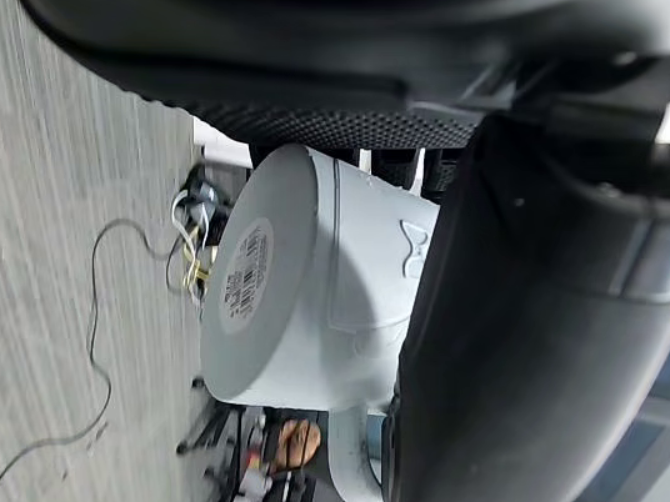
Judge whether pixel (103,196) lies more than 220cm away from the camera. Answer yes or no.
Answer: no
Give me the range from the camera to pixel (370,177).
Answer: Depth: 9.6cm.
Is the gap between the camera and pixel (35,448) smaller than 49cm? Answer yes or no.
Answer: no
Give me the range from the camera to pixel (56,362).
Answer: About 112.3cm.
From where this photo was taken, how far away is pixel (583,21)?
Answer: Estimated at 3.9cm.
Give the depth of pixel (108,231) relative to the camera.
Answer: Its depth is about 121.8cm.
